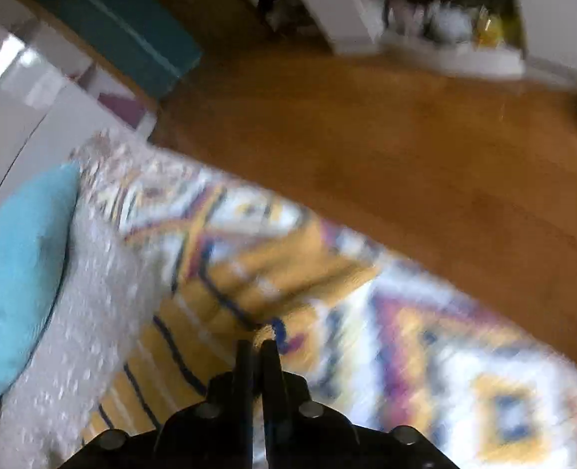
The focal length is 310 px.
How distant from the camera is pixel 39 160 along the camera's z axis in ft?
4.540

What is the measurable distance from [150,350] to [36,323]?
246mm

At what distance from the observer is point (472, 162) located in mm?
751

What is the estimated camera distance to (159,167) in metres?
0.389

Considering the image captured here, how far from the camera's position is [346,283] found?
157mm

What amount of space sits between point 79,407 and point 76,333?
89 mm

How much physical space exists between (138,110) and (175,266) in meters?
2.535

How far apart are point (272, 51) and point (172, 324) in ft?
6.987

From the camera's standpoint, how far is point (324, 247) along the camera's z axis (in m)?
0.183

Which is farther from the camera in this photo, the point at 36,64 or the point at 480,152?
the point at 36,64

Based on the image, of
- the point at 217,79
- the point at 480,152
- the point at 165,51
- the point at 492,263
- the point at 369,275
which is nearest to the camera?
the point at 369,275

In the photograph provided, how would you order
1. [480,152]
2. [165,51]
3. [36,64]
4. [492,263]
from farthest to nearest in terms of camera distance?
[165,51], [36,64], [480,152], [492,263]

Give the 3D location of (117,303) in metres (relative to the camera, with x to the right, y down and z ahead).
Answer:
(-0.152, 0.060, 0.239)

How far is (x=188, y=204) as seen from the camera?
278 mm

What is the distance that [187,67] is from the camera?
8.561 ft

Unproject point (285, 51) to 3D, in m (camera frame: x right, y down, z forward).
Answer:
(0.016, -1.186, 1.738)

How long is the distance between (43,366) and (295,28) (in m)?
2.102

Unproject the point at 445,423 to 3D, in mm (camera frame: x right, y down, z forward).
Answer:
(72, 78, 102)

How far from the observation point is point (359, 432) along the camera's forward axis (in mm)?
66

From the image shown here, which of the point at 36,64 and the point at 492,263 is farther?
the point at 36,64

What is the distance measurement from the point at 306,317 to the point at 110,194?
15.53 inches

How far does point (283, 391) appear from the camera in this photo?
3.25 inches

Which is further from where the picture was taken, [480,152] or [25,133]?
[25,133]
